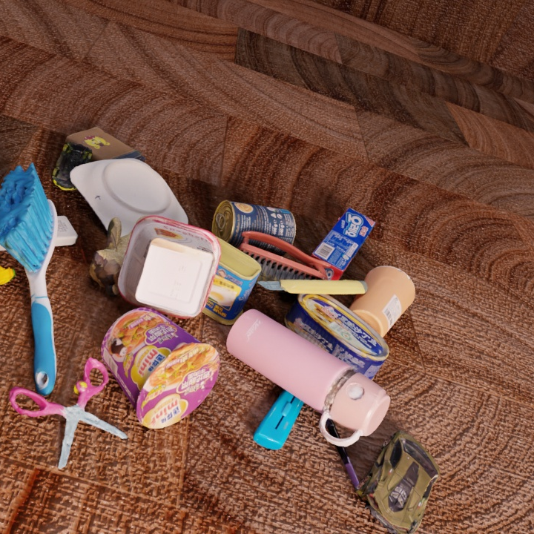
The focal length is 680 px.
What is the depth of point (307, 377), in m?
0.773
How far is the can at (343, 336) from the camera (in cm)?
93.1
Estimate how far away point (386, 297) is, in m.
0.957
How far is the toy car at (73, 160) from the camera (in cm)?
107.6
